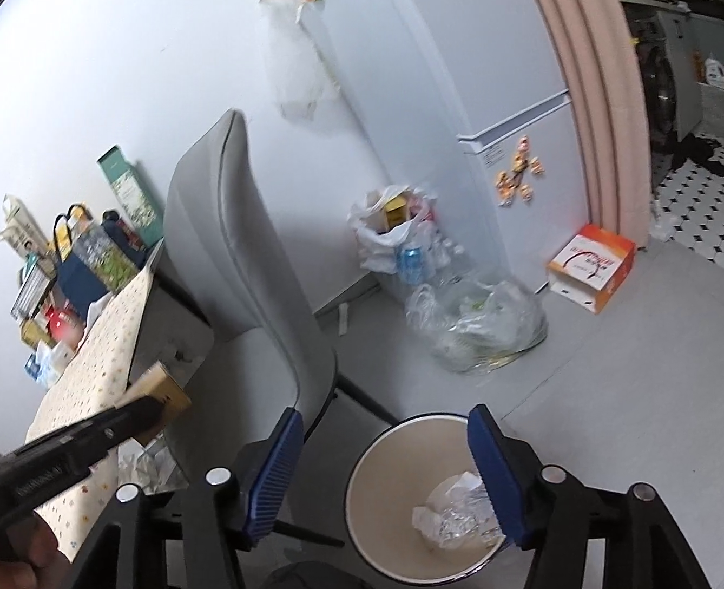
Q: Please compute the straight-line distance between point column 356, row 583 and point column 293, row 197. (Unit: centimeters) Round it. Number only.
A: 110
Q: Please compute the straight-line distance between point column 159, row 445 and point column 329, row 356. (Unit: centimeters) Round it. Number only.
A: 120
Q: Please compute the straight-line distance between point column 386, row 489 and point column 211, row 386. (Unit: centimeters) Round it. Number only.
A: 48
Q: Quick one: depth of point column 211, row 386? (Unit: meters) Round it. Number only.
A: 0.72
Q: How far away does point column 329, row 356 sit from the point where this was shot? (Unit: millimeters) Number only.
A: 634
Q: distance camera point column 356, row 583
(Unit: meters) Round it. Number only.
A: 0.29
